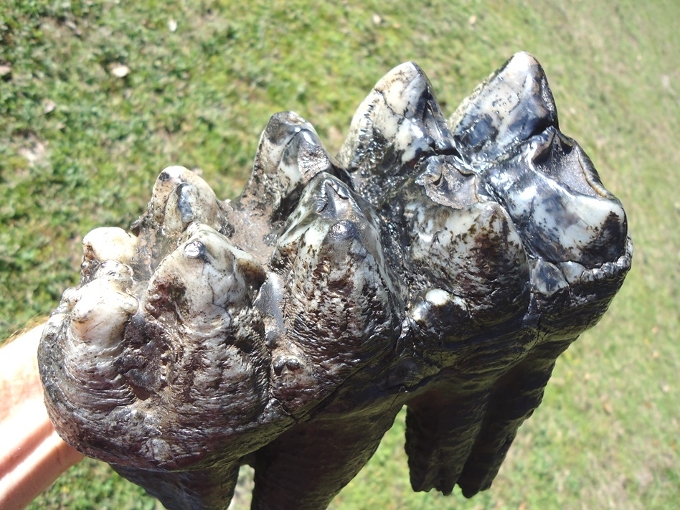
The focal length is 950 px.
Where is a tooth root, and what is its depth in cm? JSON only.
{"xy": [508, 414], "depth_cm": 29.6}
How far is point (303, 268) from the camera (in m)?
0.23
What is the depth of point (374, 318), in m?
0.23
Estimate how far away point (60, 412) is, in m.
0.23
